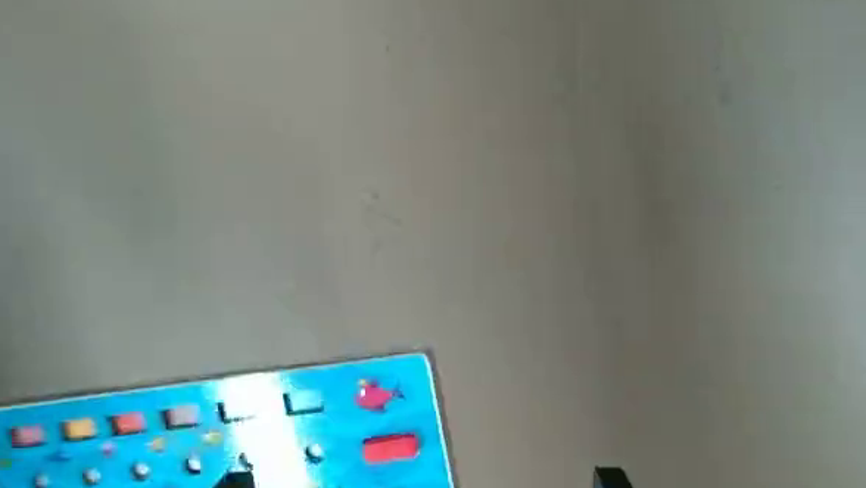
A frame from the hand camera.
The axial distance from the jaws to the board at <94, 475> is 0.201 meters.
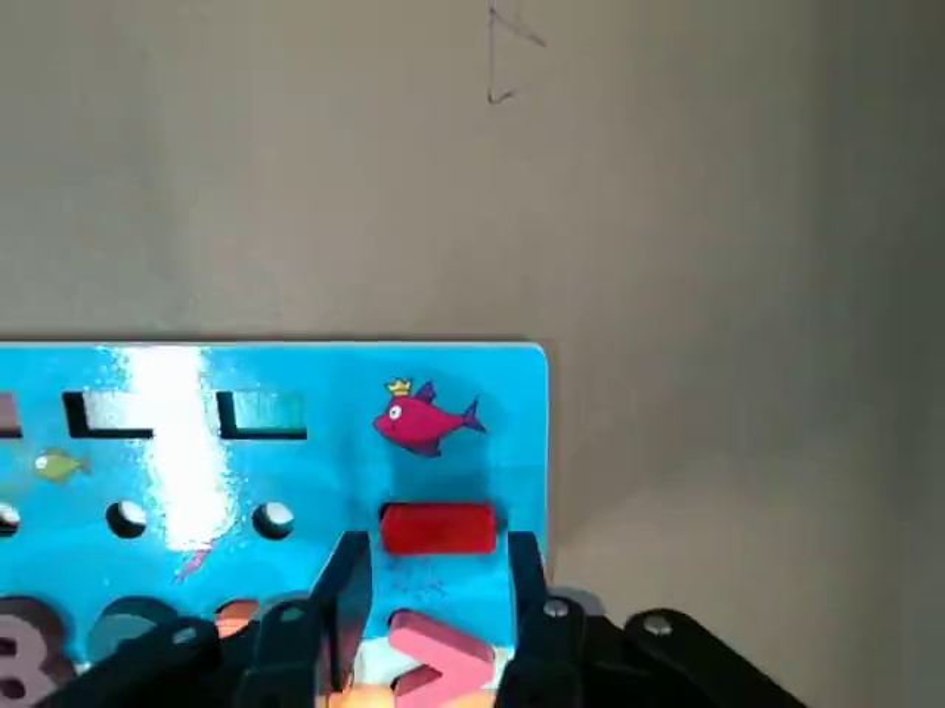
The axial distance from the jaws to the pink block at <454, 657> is 0.013 meters.
